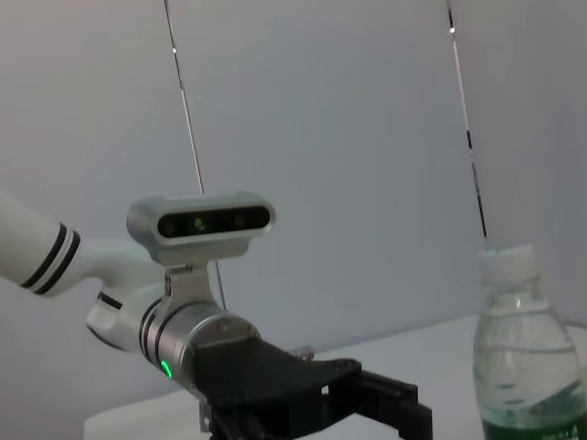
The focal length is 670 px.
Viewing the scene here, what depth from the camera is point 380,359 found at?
0.84 m

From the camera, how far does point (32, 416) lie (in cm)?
85.7

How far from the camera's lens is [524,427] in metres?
0.37

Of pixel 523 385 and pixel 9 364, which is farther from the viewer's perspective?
pixel 9 364

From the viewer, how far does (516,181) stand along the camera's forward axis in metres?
0.91

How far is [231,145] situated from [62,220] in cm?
23.9

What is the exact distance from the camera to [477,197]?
99.6 cm

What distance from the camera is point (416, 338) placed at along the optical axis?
91.4cm

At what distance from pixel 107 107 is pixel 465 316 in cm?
58.6

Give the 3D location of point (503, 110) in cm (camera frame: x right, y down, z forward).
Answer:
(28.2, -14.8, 90.2)

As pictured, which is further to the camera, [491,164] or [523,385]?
[491,164]

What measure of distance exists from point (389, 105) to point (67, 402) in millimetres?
591

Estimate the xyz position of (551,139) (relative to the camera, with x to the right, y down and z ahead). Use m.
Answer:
(0.316, -0.098, 0.824)

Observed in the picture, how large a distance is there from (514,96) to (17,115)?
633 mm

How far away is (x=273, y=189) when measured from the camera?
926 millimetres

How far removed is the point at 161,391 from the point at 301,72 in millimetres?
472

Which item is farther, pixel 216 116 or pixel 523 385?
pixel 216 116

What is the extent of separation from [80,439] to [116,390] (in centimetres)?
7.4

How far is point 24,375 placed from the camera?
2.803ft

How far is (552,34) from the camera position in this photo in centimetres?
78.7

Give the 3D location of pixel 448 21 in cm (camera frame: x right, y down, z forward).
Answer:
(22.5, -28.8, 97.6)
